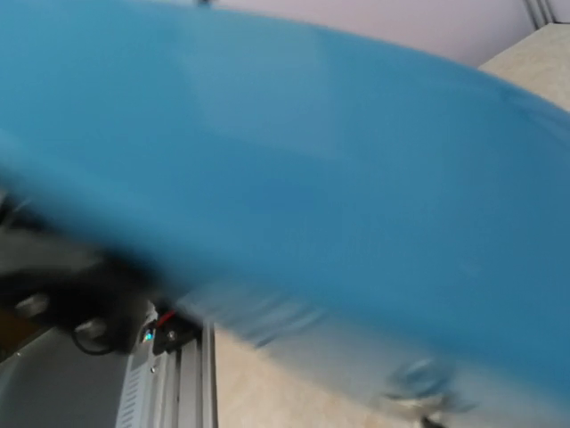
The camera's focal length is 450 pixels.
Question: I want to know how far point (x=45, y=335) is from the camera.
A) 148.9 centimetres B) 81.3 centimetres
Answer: B

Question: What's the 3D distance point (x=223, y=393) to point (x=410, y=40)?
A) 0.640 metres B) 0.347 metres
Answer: A

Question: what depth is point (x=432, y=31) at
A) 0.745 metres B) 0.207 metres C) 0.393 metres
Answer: A

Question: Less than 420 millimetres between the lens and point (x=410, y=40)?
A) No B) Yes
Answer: A

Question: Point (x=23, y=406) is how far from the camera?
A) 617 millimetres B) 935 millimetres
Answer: A

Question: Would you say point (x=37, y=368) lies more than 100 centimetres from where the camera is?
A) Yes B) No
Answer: B

